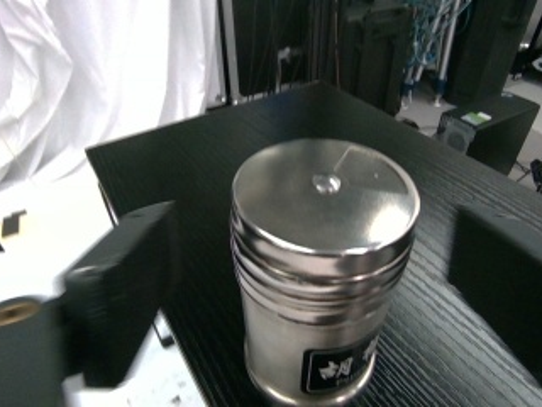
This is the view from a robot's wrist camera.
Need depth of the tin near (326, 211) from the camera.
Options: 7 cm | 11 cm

7 cm

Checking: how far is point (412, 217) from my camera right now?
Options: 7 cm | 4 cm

7 cm

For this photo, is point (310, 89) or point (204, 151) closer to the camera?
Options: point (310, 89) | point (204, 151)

point (204, 151)

